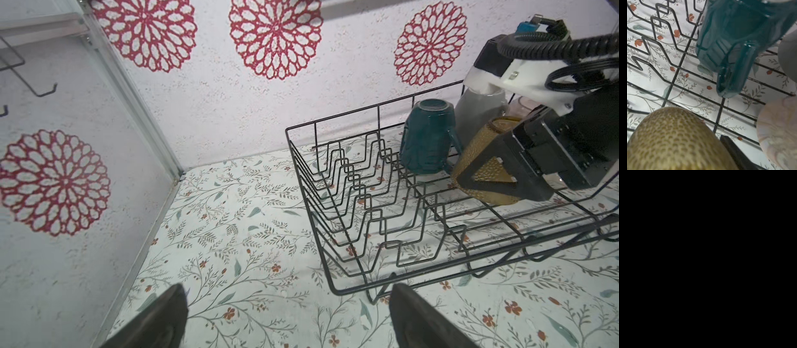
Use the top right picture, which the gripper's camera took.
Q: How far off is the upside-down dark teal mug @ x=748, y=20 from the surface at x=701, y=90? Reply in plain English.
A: As the crow flies, the surface at x=701, y=90 to the upside-down dark teal mug @ x=748, y=20 is 13.2 centimeters.
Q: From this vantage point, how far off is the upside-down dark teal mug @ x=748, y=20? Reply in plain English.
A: From the lens, the upside-down dark teal mug @ x=748, y=20 is about 10.9 centimeters away.
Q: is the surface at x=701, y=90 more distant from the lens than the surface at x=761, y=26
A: Yep.
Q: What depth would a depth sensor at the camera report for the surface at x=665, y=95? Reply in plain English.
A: The camera is separated from the surface at x=665, y=95 by 20.2 centimeters.
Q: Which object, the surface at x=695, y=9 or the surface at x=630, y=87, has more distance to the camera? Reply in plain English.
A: Between the surface at x=695, y=9 and the surface at x=630, y=87, the one lying at greater depth is the surface at x=695, y=9.
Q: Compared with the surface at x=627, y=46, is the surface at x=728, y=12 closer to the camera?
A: Yep.
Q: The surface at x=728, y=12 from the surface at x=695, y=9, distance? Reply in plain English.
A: The vector from the surface at x=728, y=12 to the surface at x=695, y=9 has a length of 15.5 centimeters.
